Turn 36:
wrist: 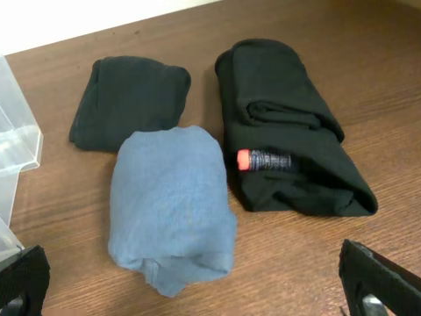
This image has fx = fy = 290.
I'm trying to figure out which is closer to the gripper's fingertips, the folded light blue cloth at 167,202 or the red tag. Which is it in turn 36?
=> the folded light blue cloth
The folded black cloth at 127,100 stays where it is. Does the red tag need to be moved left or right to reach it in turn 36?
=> left
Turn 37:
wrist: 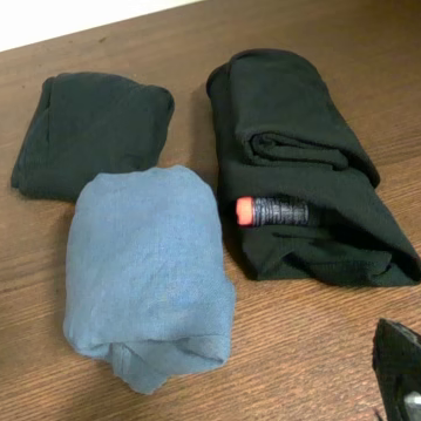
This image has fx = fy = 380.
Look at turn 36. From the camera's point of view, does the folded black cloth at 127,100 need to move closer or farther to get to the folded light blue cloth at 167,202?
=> closer
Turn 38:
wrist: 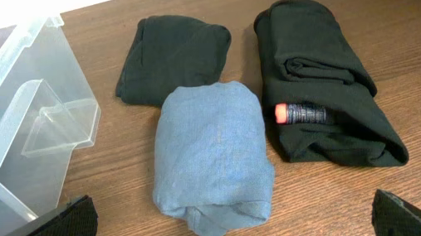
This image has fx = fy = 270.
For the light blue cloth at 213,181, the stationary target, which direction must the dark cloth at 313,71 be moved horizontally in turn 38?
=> left
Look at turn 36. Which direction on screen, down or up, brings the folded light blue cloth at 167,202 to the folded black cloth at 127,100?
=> up
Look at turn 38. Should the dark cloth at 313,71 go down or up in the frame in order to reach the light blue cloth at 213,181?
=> down
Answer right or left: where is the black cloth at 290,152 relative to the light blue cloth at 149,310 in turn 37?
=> right
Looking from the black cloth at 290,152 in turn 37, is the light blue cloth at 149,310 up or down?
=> down
